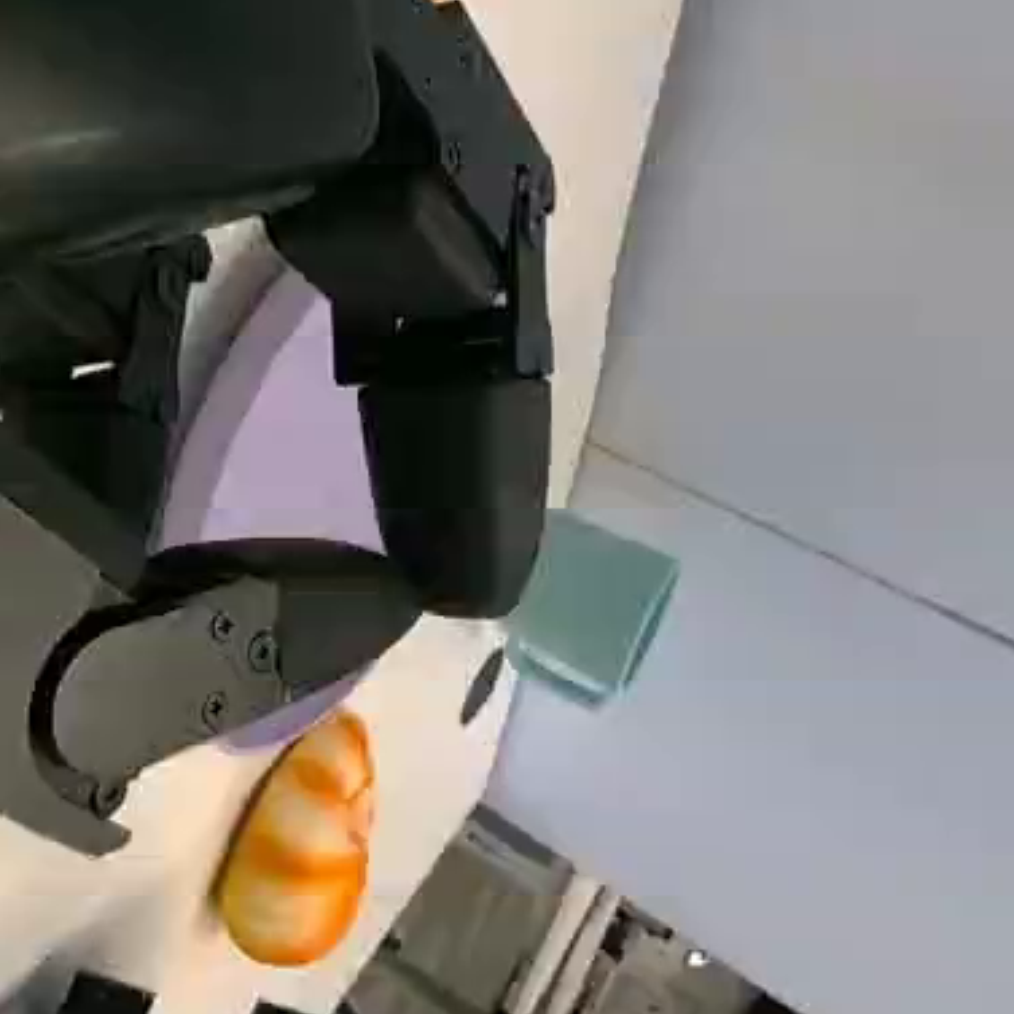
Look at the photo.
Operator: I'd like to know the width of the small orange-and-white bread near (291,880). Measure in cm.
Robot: 5.1 centimeters
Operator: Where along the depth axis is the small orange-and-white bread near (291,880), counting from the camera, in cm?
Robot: 39.7 centimeters
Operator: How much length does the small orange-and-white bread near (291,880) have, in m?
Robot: 0.099 meters
